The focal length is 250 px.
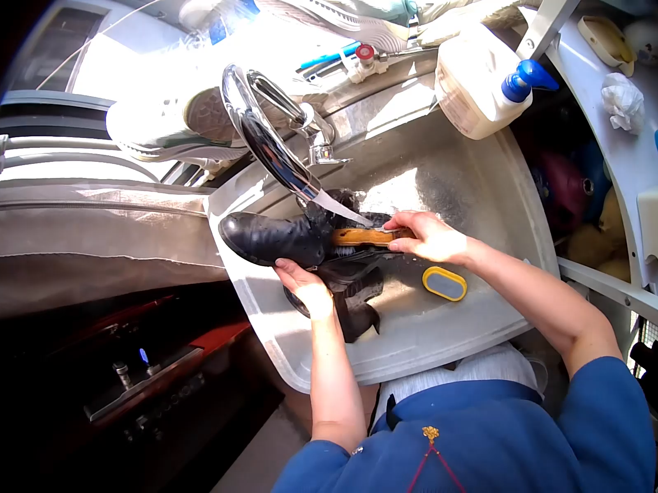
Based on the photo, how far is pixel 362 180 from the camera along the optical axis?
2.073ft

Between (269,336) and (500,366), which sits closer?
(500,366)

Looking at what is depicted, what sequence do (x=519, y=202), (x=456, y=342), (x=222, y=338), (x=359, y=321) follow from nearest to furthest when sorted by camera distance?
(x=519, y=202) → (x=456, y=342) → (x=222, y=338) → (x=359, y=321)

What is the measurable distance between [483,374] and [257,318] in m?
0.520

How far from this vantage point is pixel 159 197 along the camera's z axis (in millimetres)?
448

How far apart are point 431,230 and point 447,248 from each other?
0.113 feet

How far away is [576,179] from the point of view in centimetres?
26.9

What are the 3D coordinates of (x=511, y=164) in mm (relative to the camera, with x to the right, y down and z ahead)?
(329, -158, 358)

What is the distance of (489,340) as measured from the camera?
40.6cm

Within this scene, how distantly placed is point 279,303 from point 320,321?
0.266 metres

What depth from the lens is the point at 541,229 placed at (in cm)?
34.7

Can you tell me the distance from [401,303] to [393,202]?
27.4 cm

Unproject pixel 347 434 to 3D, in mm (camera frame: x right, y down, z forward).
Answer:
(21, 286, 309)

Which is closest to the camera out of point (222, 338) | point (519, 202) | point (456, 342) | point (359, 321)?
point (519, 202)

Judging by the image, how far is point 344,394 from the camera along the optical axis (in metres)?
0.359

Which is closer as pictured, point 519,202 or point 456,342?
point 519,202

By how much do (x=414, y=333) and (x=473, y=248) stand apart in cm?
33.3

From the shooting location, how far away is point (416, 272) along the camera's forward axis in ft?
2.026

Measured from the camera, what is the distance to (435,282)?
56.1 centimetres

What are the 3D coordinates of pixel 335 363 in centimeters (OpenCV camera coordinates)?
(0.8, 19.0, 38.3)

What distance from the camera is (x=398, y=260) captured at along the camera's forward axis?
24.63 inches

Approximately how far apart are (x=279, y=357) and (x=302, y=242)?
342mm

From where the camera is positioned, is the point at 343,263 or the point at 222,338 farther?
the point at 222,338
